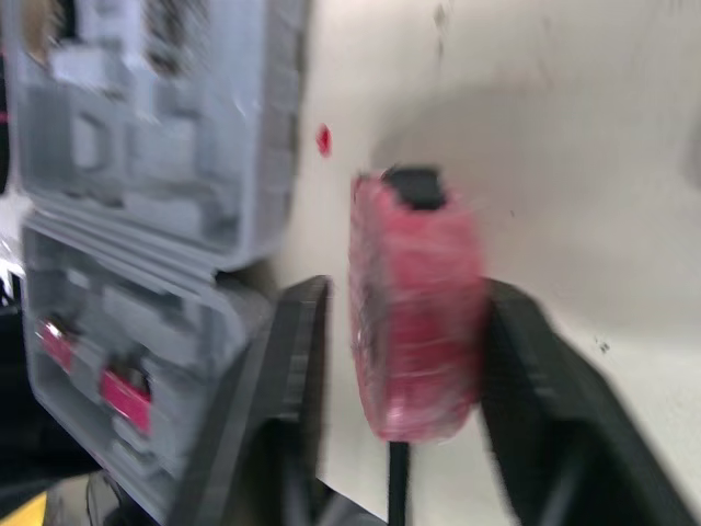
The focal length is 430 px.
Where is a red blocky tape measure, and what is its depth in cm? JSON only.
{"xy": [416, 308], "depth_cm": 7.4}
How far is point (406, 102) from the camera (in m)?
0.118
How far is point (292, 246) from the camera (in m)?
0.147
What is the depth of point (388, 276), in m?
0.075
